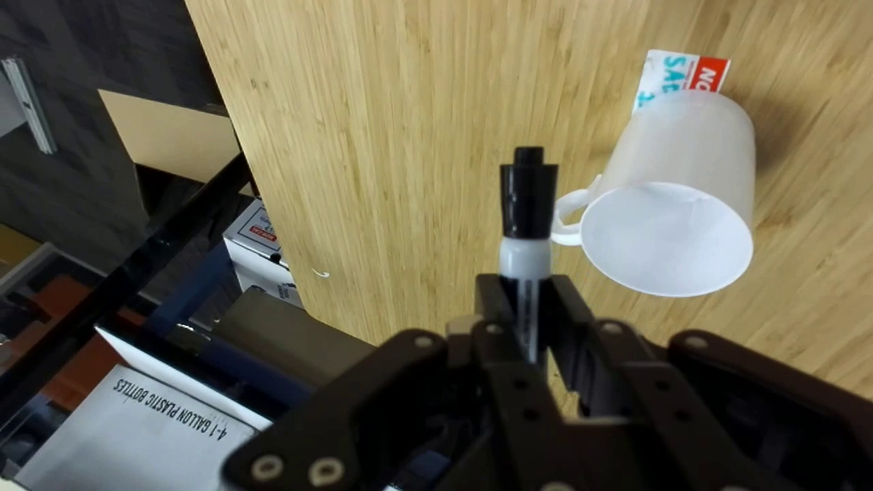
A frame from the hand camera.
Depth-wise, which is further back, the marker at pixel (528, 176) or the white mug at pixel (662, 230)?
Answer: white mug
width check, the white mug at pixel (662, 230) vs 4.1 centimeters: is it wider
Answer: yes
